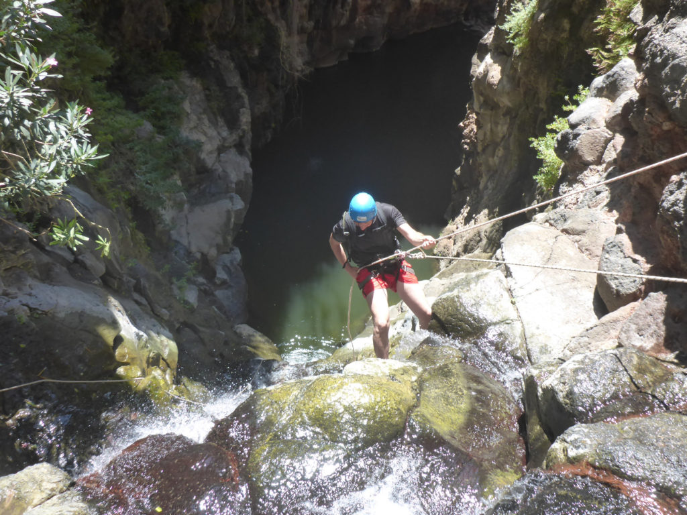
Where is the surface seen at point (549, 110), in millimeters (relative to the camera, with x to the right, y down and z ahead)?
(3348, -2390, 7824)

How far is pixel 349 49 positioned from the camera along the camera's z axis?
79.7 ft

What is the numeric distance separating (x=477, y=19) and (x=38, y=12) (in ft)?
94.2

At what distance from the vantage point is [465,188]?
1186cm

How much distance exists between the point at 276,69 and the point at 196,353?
35.6ft

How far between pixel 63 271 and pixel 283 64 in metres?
12.0

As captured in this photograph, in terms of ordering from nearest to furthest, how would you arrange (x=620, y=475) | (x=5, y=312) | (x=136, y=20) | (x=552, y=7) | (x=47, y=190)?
(x=620, y=475), (x=47, y=190), (x=5, y=312), (x=552, y=7), (x=136, y=20)

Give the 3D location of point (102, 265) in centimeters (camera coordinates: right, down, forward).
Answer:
(-294, 10, 590)

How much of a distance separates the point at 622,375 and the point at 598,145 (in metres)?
3.47

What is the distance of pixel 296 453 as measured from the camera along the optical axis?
4.04 m

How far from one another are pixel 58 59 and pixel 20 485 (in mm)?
5133

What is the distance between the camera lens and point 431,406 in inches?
177

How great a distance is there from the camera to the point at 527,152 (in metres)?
8.51

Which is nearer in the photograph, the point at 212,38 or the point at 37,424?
the point at 37,424

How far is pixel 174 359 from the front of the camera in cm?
626

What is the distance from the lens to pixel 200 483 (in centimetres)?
396

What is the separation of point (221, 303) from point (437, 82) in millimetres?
16569

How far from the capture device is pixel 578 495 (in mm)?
2979

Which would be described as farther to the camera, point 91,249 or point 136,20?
point 136,20

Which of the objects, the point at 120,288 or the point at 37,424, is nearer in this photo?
the point at 37,424

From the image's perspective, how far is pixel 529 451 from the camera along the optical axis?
13.4 ft

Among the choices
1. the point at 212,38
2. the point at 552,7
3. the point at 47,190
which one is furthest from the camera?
the point at 212,38

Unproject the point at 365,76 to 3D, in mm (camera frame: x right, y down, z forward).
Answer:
(1042, -8644, 23047)
